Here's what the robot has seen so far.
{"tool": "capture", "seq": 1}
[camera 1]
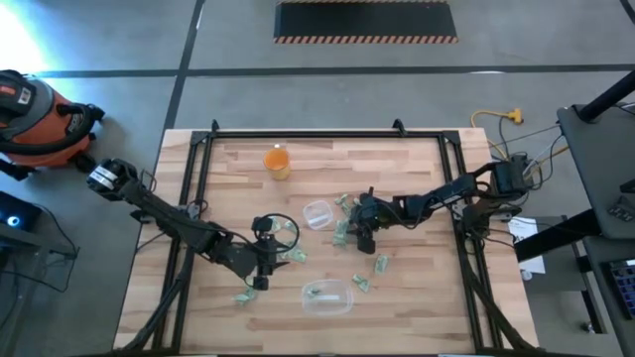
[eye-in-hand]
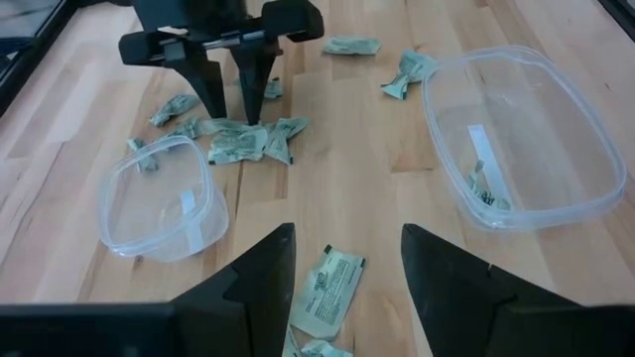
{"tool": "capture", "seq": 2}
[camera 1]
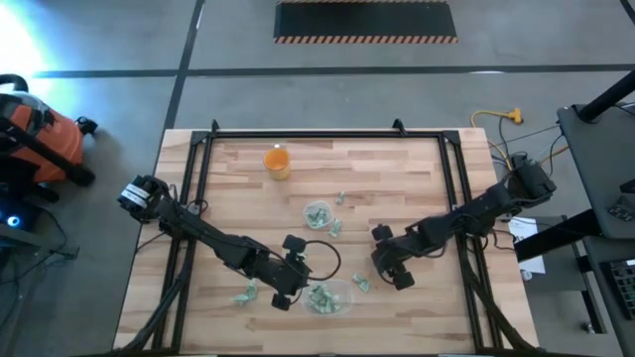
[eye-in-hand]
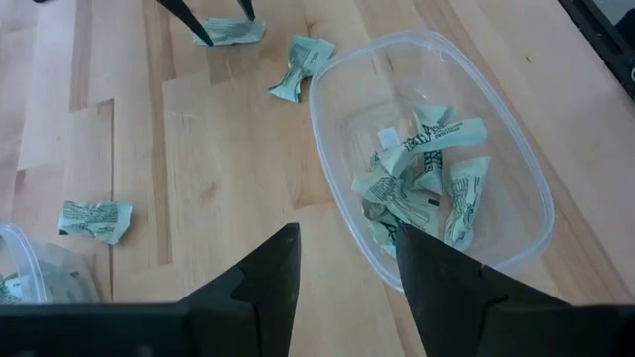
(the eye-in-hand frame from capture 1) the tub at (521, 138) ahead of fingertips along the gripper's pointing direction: 15.6 cm
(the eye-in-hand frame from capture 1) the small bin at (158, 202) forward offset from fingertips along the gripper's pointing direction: 17.3 cm
